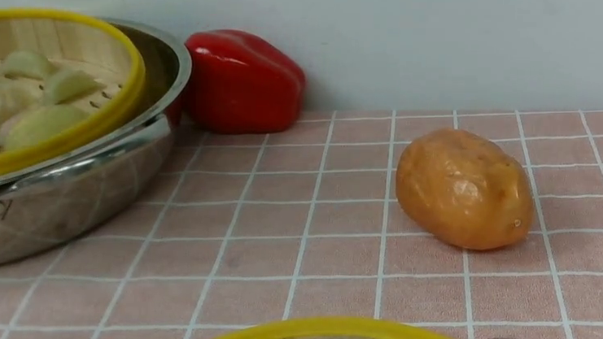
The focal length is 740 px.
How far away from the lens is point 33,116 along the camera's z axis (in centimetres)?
45.5

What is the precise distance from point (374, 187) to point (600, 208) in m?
0.140

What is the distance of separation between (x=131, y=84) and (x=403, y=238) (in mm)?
197

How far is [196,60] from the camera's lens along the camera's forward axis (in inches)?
21.41

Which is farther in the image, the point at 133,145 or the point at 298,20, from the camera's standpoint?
the point at 298,20

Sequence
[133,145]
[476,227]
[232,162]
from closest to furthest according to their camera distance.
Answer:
1. [476,227]
2. [133,145]
3. [232,162]

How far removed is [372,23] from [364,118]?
2.85 inches

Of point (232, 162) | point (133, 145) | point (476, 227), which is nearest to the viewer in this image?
point (476, 227)

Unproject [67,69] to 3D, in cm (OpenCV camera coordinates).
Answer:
(-16.6, -7.1, 56.0)

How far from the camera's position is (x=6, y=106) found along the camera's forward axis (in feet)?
1.665

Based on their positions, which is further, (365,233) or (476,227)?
(365,233)

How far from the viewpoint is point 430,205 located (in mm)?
380

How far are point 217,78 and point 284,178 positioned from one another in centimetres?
9.7

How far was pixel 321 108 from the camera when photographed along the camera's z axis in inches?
24.17

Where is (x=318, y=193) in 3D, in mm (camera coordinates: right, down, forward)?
(11, 15, 475)

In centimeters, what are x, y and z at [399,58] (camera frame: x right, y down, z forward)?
(7.7, -8.7, 58.2)

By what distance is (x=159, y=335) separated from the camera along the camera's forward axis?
1.195 ft

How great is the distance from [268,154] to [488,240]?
0.704ft

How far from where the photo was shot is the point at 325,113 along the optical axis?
1.942 feet

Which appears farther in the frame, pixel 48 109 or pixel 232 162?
pixel 232 162

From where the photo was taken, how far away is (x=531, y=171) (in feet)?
1.572

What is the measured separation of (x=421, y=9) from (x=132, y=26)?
214 millimetres

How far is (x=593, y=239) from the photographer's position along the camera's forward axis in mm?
398
